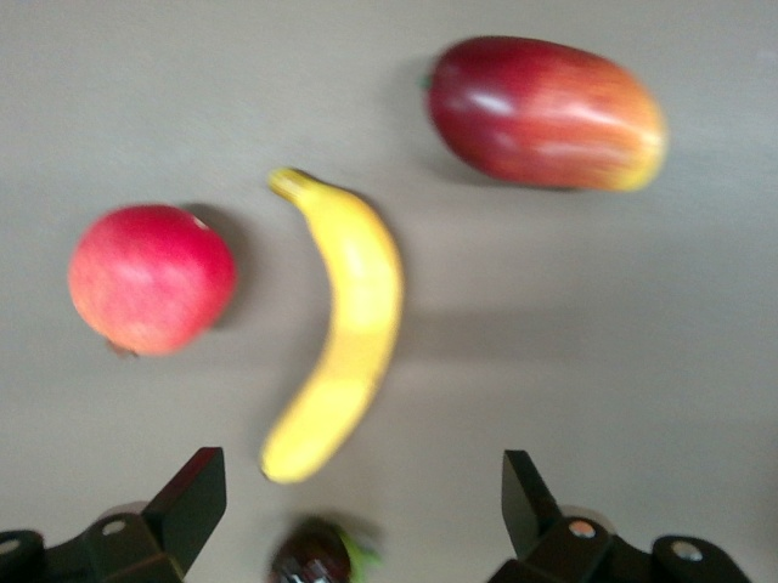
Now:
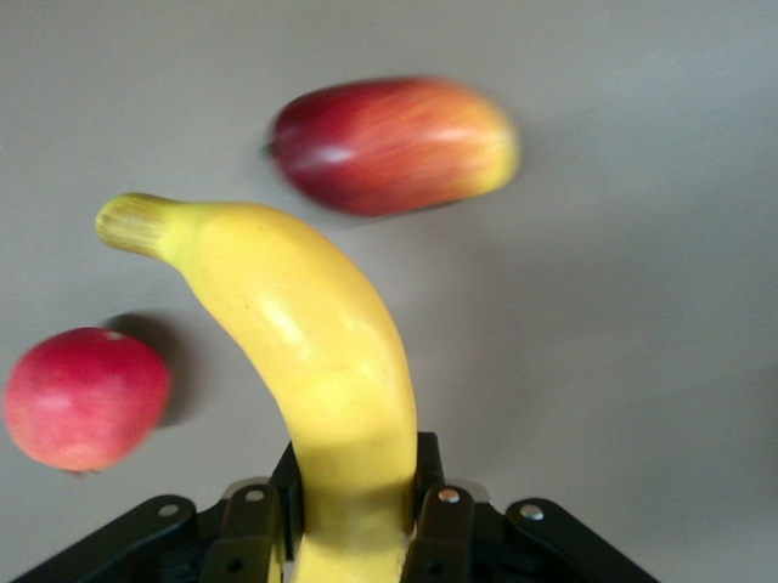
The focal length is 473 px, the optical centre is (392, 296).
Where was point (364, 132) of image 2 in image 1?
[540, 95]
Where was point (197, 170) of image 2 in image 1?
[326, 77]
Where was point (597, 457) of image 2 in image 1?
[613, 460]
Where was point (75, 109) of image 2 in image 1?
out of view
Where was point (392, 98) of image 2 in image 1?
[576, 69]
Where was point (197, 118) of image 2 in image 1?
[343, 22]
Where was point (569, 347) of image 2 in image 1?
[625, 356]
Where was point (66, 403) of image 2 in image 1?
[149, 279]
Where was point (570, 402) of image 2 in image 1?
[608, 406]
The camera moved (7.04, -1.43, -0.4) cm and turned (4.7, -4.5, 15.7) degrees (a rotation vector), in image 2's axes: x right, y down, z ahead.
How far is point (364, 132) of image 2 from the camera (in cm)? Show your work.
Match in image 1: (540, 95)
Lens distortion: small
Without the rotation = (540, 95) rotated by (-4.7, 4.5, -15.7) degrees = (521, 98)
Disparity in x = 521 - 364 = 157 px
Pixels from centre = 521 - 392 = 129 px
Depth = (focal length × move right - pixels from centre × move ahead) / disparity = (473 × 7.04 - 129 × (-0.4)) / 157 = (3329.92 - (-51.6)) / 157 = 3381.52 / 157 = 21.5 cm
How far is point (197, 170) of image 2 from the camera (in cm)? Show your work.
Match in image 1: (326, 77)
Lens distortion: small
Without the rotation = (326, 77) rotated by (-4.7, 4.5, -15.7) degrees = (316, 144)
Disparity in x = 316 - 197 = 119 px
Pixels from centre = 316 - 392 = -76 px
Depth = (focal length × move right - pixels from centre × move ahead) / disparity = (473 × 7.04 - (-76) × (-0.4)) / 119 = (3329.92 - 30.4) / 119 = 3299.52 / 119 = 27.7 cm
